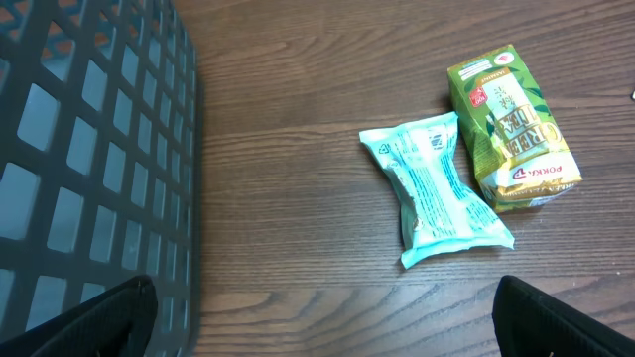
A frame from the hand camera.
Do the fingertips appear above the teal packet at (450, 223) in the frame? No.
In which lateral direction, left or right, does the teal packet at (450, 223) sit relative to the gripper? Right.
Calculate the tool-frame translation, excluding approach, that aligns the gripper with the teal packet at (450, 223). 9.8cm to the right / 6.2cm down.
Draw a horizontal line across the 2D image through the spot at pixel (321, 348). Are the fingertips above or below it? Above.
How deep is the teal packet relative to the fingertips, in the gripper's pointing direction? 12.8cm.
